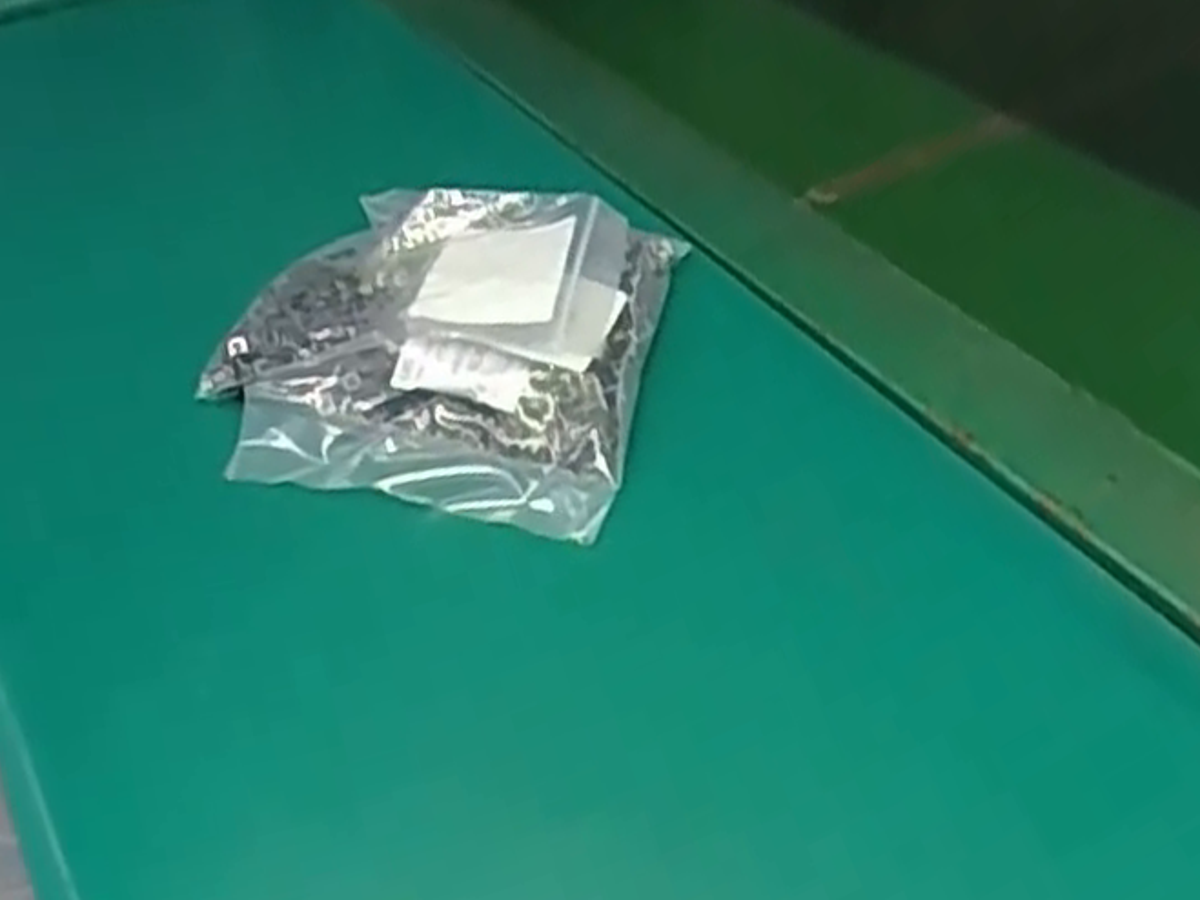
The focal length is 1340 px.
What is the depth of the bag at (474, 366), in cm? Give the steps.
Edges: (206, 366), (646, 366)
Real size ≈ 15.8 cm
Size in pixels = 646 − 206 = 440 px
Distance from the camera = focal length × real size ÷ size in pixels = 1340 × 15.8 ÷ 440 = 48.1 cm
